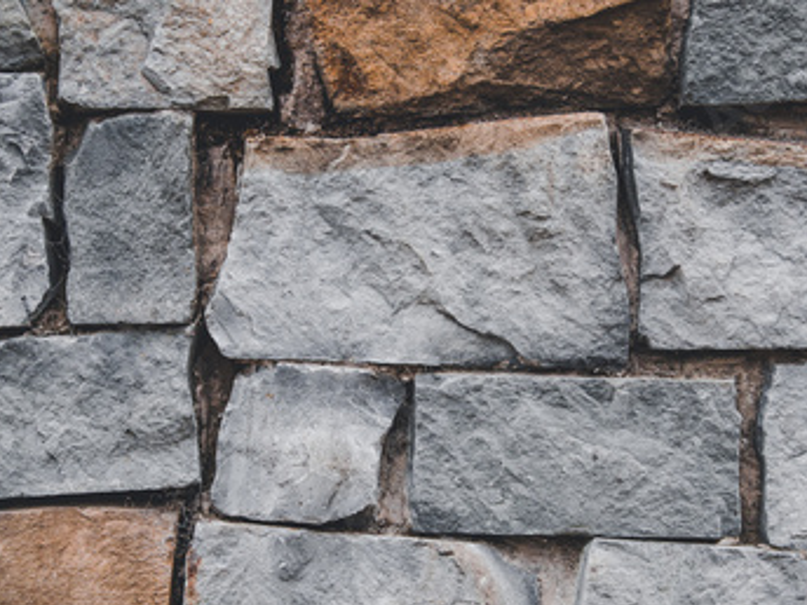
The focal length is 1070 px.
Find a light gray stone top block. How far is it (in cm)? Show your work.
Pixel: (428, 247)
Opposite edges: (226, 261), (611, 238)
Span in the image = √((611 − 226)² + (261 − 238)²) = 386 px
Physical span ≈ 34.0 cm
Depth = focal length × physical span / span in the image = 1070 × 34.0 / 386 = 94.2 cm
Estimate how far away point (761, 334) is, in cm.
93.2
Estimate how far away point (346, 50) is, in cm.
95.1
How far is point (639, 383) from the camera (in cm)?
93.5
